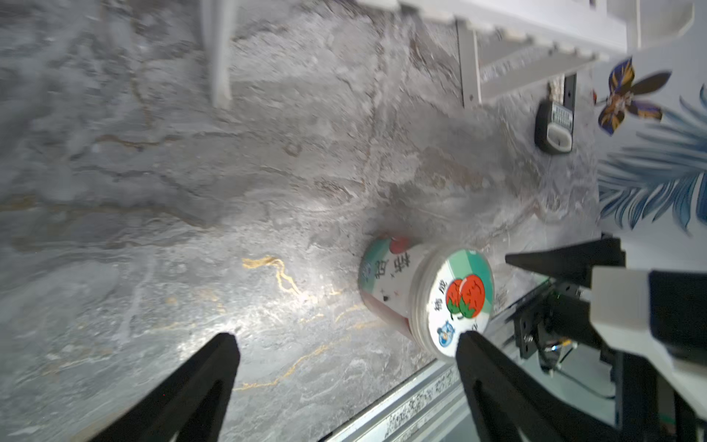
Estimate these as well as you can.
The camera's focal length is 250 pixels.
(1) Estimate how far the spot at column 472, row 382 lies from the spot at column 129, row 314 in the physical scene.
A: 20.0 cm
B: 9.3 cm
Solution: A
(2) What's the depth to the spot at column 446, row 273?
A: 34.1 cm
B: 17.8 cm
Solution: B
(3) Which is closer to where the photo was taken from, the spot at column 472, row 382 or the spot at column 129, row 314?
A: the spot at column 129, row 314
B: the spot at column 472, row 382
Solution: B
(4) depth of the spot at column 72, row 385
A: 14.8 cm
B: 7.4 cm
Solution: A
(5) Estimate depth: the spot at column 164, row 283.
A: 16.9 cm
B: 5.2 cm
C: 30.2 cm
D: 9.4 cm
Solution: A
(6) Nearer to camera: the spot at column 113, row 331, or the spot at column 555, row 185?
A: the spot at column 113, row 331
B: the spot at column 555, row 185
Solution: A
